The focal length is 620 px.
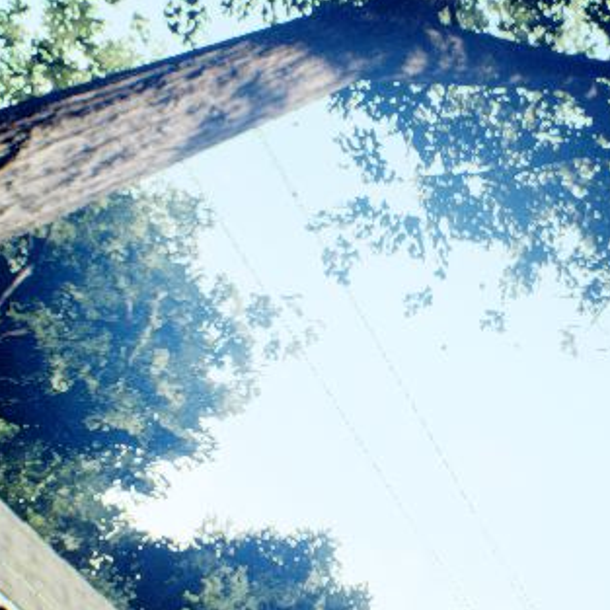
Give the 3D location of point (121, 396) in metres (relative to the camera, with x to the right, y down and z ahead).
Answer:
(-6.99, 3.84, 26.18)

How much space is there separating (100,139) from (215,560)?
70.8 metres

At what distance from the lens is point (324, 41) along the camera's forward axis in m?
4.02

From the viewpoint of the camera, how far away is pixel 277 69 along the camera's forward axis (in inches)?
149

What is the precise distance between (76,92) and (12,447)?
7844cm

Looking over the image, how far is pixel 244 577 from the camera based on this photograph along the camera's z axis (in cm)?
6538

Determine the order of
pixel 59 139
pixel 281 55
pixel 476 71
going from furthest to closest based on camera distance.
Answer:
pixel 476 71, pixel 281 55, pixel 59 139

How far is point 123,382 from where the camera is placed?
95.3 ft

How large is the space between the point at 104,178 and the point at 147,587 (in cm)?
7392

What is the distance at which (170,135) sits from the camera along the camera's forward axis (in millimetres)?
3368

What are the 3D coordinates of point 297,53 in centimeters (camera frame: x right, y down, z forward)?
(0, -140, 388)

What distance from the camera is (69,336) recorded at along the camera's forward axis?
27.6m

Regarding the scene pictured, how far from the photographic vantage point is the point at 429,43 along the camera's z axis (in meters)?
4.74

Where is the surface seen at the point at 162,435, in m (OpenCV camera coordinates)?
(-13.37, 13.21, 63.38)

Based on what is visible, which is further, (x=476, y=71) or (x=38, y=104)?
(x=476, y=71)

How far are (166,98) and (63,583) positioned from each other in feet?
134

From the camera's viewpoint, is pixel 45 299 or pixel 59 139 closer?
pixel 59 139

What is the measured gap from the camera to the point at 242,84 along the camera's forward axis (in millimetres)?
3634

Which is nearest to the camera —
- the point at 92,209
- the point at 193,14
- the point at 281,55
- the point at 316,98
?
the point at 281,55

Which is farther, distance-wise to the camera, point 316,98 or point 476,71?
point 476,71

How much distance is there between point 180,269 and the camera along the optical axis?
216 feet

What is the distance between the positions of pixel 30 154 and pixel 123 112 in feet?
1.62

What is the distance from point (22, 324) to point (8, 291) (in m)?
35.0
